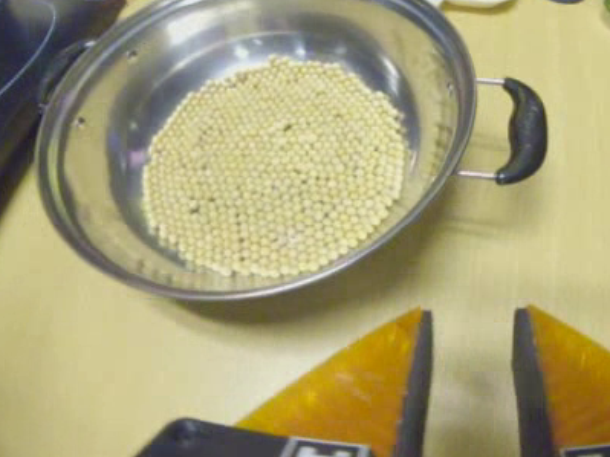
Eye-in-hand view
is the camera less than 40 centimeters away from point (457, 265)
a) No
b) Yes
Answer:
b) Yes
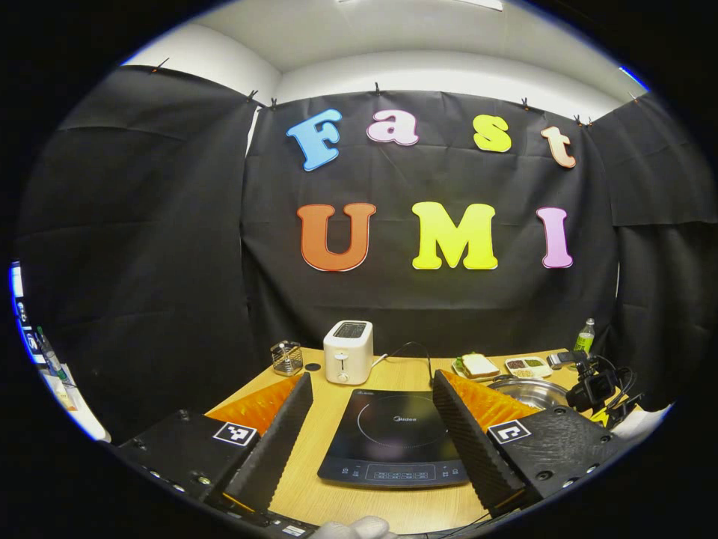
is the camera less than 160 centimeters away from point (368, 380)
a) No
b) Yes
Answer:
b) Yes
